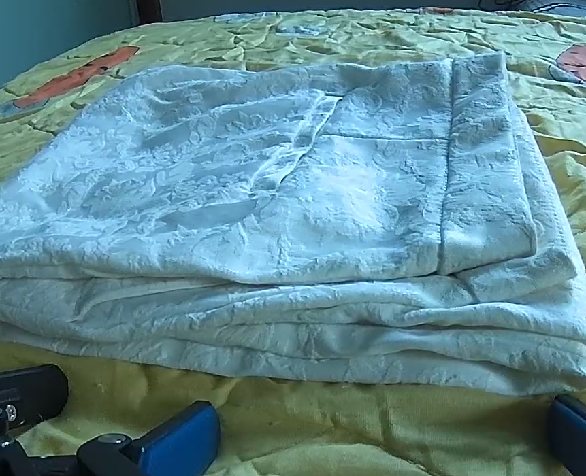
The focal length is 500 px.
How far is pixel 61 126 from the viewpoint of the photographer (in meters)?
0.41

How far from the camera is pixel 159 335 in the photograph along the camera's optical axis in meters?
0.16

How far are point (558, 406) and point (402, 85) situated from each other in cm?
20.9

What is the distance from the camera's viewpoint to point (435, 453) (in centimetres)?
12.6

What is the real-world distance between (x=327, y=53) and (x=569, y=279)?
0.41 m

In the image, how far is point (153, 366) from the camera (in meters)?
0.17

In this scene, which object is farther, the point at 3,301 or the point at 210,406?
the point at 3,301

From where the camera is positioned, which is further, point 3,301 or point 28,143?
point 28,143

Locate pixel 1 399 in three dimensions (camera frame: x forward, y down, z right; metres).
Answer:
(0.120, 0.041, -0.083)

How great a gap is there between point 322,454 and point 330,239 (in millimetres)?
77

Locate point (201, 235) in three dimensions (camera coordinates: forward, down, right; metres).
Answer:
(0.179, -0.001, -0.032)

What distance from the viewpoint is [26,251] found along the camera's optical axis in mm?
181

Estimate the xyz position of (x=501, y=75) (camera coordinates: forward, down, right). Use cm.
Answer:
(25.4, -9.2, 11.1)

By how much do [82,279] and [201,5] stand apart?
1.56m

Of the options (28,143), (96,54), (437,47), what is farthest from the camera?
(96,54)

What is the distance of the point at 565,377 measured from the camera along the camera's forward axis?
5.14 inches

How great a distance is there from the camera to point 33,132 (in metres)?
0.42

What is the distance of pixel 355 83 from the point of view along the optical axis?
29.7 cm

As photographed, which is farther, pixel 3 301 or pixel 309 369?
pixel 3 301

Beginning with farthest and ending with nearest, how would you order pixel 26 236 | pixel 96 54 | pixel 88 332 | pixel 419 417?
pixel 96 54
pixel 26 236
pixel 88 332
pixel 419 417

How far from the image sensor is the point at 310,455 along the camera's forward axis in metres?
0.13

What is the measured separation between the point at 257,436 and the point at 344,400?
0.03m

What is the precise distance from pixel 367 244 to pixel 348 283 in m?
0.02
